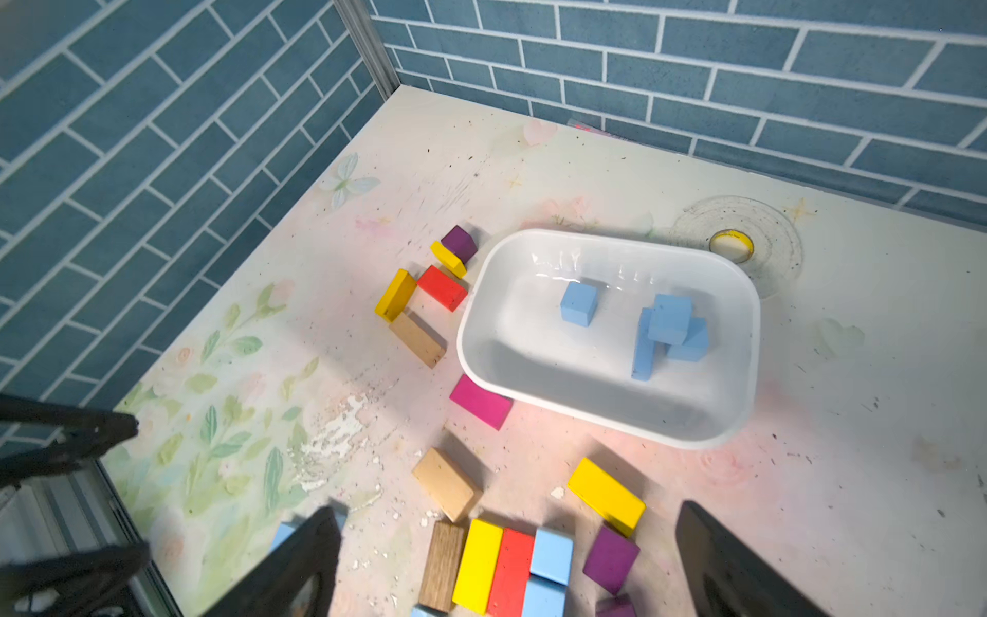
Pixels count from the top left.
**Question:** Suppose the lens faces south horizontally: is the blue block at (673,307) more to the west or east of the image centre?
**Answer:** West.

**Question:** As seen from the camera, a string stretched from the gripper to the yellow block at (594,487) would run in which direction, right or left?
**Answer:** Right.

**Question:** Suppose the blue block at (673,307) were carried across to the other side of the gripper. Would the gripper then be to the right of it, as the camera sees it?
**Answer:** Yes.

